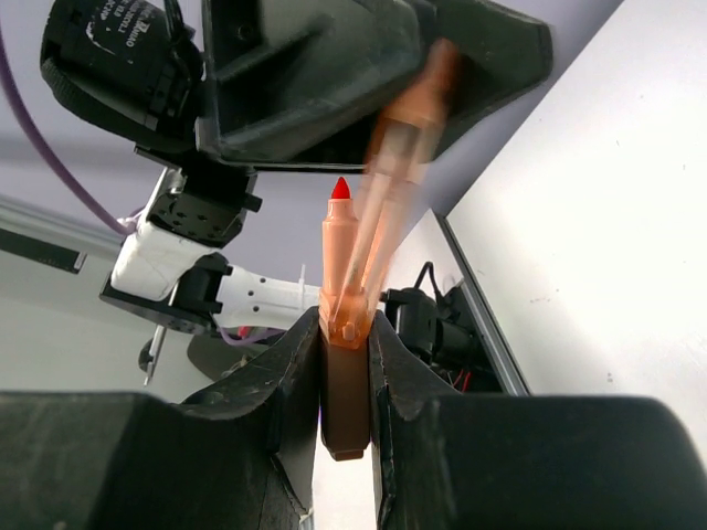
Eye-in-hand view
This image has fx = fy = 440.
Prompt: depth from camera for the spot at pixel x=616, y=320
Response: 42.6 cm

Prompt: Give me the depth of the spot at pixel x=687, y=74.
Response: 44.9 cm

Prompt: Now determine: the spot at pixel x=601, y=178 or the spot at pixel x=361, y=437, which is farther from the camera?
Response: The spot at pixel x=601, y=178

